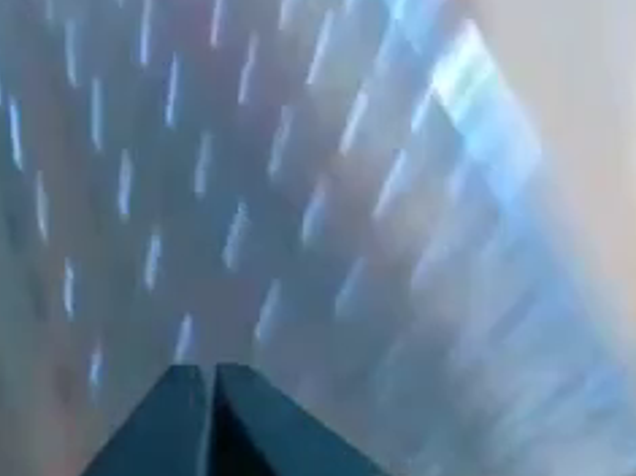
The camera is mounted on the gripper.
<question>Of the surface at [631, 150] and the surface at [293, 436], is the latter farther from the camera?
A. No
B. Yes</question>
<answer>A</answer>
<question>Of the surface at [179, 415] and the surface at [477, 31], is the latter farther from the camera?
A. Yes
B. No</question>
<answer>A</answer>
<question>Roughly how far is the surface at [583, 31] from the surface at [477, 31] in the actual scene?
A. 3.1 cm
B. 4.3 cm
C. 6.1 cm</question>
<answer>A</answer>
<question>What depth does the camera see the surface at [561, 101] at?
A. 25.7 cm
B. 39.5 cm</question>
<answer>A</answer>
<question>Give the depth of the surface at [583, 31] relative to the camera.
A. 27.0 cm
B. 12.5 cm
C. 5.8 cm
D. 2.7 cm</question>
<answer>A</answer>
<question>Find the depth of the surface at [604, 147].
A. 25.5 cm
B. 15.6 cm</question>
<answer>A</answer>
